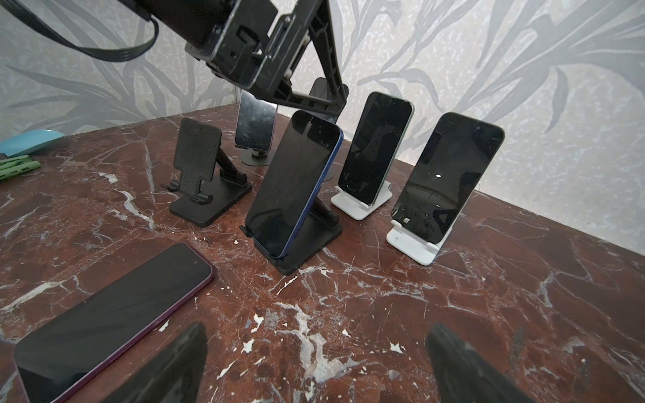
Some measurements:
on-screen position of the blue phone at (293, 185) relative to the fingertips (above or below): above
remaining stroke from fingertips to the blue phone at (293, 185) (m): 0.17
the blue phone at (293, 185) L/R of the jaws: left
